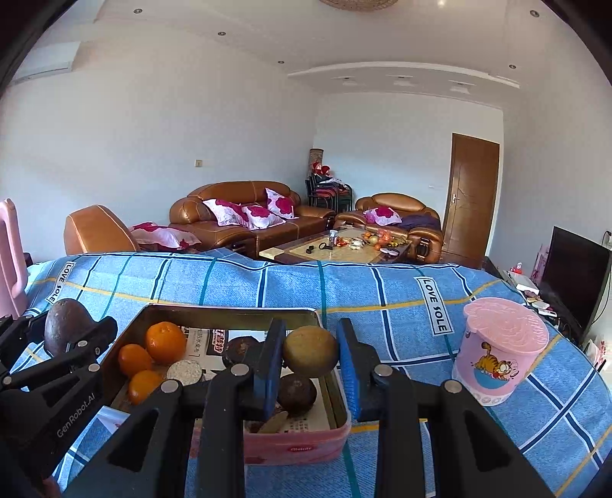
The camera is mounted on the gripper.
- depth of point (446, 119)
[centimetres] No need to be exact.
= 297
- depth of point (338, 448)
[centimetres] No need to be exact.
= 12
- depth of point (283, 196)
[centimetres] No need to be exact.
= 323
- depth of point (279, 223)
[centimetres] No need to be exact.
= 260
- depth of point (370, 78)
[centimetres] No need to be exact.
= 289
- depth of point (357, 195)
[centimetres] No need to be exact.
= 407
